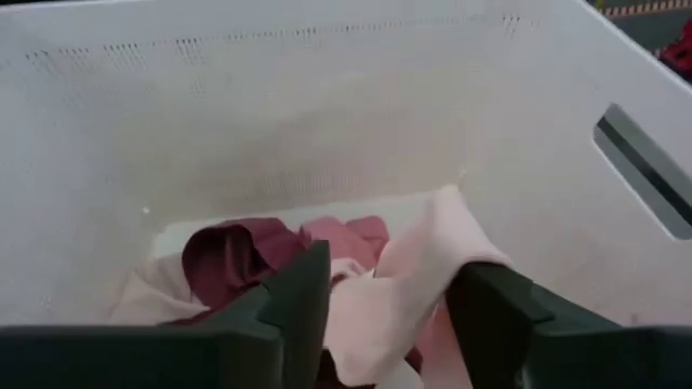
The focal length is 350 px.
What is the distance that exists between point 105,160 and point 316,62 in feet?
0.60

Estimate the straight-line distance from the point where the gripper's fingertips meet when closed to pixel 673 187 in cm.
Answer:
16.6

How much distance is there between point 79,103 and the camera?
239mm

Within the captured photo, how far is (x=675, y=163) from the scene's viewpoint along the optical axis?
0.562 feet

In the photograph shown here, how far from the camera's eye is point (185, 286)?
0.29m

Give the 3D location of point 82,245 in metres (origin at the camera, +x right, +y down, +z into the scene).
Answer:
(-0.193, 0.036, 0.249)

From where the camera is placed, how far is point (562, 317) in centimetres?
6.1

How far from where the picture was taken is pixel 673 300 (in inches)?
7.14

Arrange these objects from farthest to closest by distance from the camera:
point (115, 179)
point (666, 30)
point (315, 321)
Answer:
point (666, 30), point (115, 179), point (315, 321)

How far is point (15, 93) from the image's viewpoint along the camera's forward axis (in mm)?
209

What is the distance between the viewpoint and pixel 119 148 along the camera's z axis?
274mm

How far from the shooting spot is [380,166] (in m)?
0.34

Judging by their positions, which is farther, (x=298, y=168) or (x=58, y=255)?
(x=298, y=168)

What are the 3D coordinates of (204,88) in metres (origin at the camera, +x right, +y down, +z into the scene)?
(-0.105, -0.077, 0.250)

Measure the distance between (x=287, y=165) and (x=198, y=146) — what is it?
76 mm

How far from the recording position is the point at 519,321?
0.207 feet

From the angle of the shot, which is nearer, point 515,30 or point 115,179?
point 515,30

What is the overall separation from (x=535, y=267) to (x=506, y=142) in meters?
0.10

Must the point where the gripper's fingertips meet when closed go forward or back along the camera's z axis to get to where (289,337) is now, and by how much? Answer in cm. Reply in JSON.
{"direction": "back", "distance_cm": 4.5}

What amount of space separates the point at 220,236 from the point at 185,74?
0.14 metres

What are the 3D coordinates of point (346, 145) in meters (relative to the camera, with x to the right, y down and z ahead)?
(-0.004, -0.045, 0.314)

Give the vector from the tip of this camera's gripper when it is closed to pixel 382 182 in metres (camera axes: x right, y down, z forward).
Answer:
(0.022, -0.033, 0.249)

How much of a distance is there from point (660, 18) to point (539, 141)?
9.880 ft

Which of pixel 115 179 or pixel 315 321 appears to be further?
pixel 115 179

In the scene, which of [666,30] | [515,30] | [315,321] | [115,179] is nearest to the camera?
[315,321]

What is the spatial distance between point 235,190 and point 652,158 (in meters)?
0.31

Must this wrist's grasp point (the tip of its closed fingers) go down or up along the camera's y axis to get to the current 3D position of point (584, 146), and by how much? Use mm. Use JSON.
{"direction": "up", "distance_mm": 50}
